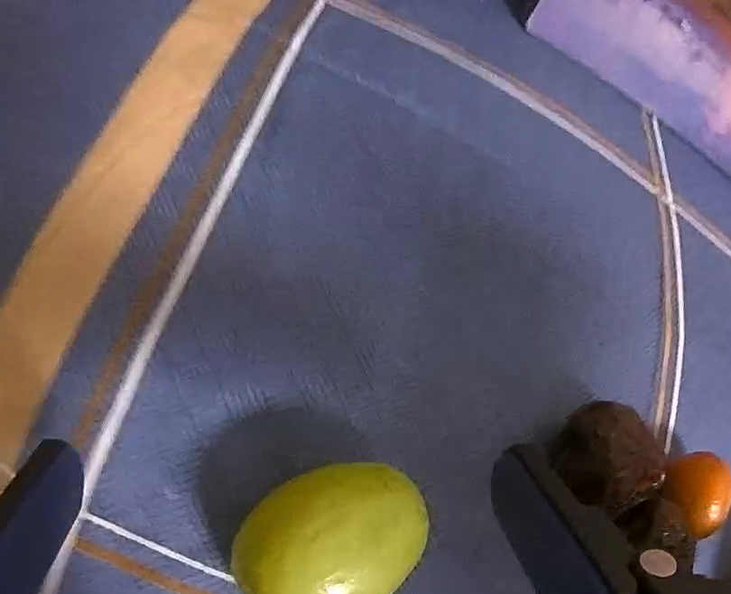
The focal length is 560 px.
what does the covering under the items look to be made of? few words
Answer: fabric, like a tablecloth
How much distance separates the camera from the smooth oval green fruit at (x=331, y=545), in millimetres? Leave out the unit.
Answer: 111
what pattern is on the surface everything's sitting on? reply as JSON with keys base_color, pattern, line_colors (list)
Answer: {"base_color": "blue", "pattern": "crossing stripes", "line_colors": ["white", "tan"]}
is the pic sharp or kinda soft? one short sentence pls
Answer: It's a bit soft and grainy, with fine detail smeared.
